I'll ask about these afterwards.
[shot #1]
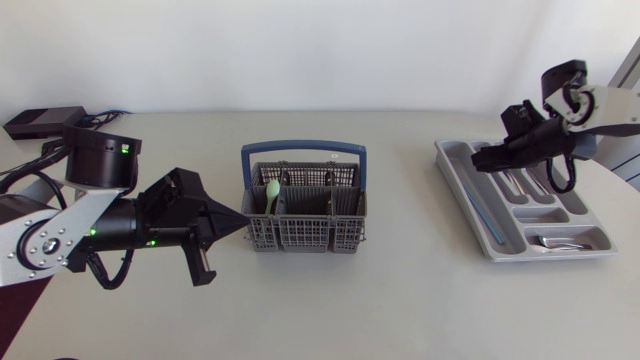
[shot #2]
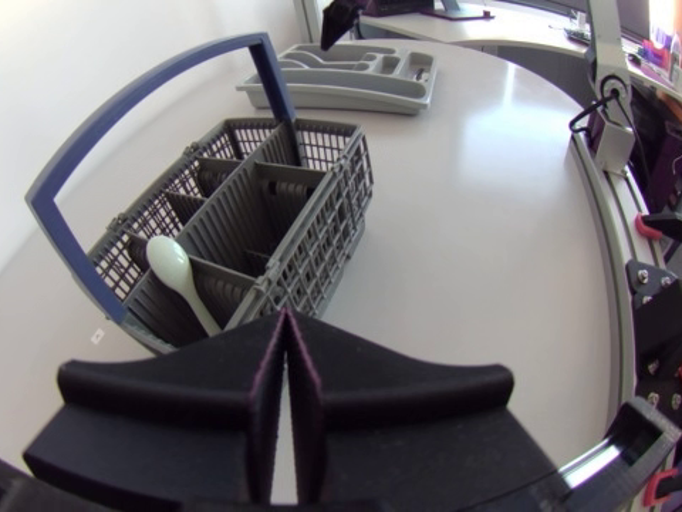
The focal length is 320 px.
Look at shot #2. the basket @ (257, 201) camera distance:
25.2 centimetres
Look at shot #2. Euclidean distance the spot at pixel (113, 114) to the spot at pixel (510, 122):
54.7 centimetres
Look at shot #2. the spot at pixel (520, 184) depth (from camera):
36.2 centimetres
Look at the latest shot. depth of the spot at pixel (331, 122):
25.8 centimetres
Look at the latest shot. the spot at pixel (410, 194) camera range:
36.9 centimetres
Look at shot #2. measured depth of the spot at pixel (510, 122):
45.7 centimetres
